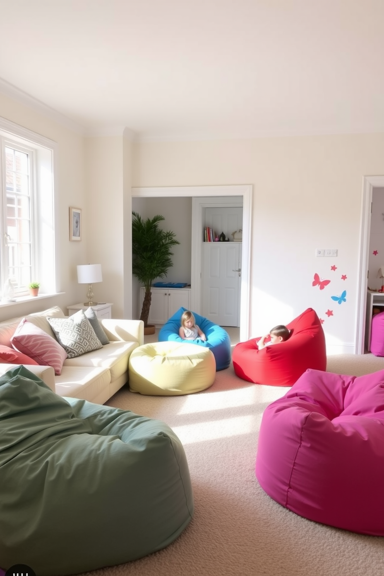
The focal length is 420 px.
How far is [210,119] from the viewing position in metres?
4.97

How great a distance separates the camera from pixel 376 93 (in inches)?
163

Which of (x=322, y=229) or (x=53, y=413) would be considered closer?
(x=53, y=413)

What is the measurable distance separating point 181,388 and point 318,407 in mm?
1536

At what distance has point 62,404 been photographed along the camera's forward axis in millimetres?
2262

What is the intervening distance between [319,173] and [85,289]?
3326 mm

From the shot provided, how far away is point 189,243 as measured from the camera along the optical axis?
731 centimetres

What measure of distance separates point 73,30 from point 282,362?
3193 millimetres

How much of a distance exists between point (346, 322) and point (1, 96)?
4.53 meters

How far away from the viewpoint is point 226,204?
695 centimetres

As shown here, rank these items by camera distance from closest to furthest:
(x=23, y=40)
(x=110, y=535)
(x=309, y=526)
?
(x=110, y=535) → (x=309, y=526) → (x=23, y=40)

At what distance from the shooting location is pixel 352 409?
8.40 ft

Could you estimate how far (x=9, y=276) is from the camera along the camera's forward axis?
430 cm

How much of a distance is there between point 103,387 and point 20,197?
2347mm

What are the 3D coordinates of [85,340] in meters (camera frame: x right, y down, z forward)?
(-0.97, 0.48, 3.85)

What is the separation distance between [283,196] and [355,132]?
1.12 meters

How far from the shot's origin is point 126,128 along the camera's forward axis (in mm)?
5352

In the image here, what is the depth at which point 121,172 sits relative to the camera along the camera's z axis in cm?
543

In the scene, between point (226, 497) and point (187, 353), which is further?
point (187, 353)

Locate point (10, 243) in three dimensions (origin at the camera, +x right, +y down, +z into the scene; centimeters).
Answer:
(-186, -45, 434)

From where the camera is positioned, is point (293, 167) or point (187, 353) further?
point (293, 167)

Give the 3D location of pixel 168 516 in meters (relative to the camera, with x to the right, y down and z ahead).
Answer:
(-0.10, 1.02, 1.89)

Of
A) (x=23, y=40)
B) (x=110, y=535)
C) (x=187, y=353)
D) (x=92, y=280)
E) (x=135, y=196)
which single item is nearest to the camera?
(x=110, y=535)
